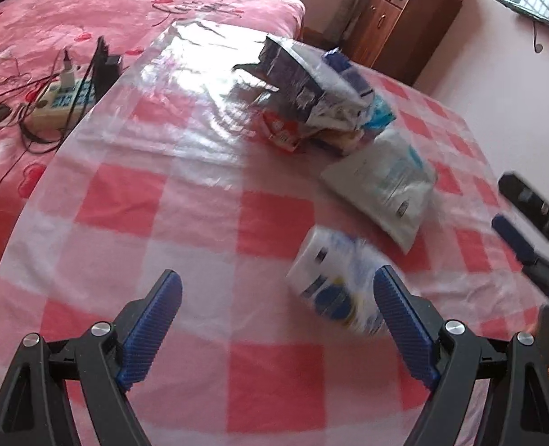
Operator: Distance from camera: which is greater, pixel <410, 120> or pixel <287, 172>?
Robot: pixel <410, 120>
Operator: For the log: distance between pixel <103, 63> and pixel <428, 326>? Report lengths in centimeters. Number only.
Robot: 39.4
Operator: Quick one: pixel <207, 362> or pixel <428, 326>, which is farther out from the camera?
Robot: pixel <207, 362>
Operator: Checking: how far is pixel <323, 124> from my camera right now? Report lengths in centimeters. Number only.
Robot: 20.9
Operator: Pixel <103, 63> — depth? Report lengths in centimeters. Number only.
Robot: 25.4
Operator: is the camera less than 13 centimeters away from pixel <200, 59>
(yes/no)
Robot: No.
Operator: In three-dimensional space, how far apart are pixel <410, 120> and pixel <200, 59>? Report lengths in centimeters. Number only.
Robot: 32.0
